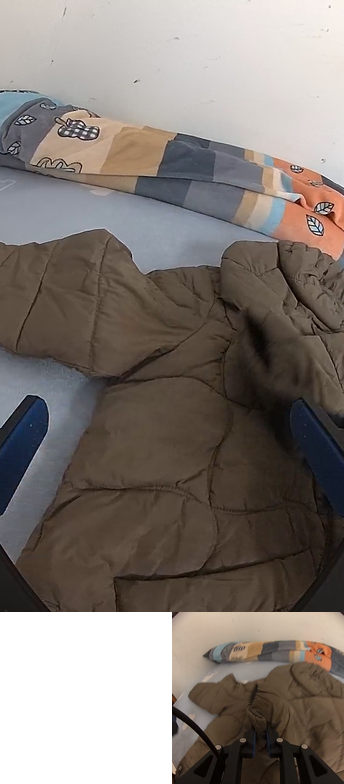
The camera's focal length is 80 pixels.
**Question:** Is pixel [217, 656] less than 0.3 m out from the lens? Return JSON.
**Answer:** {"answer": false}

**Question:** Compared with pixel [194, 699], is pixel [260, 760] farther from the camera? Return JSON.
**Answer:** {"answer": false}

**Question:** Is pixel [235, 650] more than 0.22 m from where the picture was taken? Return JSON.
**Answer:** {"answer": true}

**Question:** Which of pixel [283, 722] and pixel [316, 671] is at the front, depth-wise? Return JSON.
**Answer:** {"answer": "pixel [283, 722]"}

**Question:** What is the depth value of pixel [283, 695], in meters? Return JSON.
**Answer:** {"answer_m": 0.191}

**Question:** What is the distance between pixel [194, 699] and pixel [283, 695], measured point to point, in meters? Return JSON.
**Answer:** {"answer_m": 0.429}

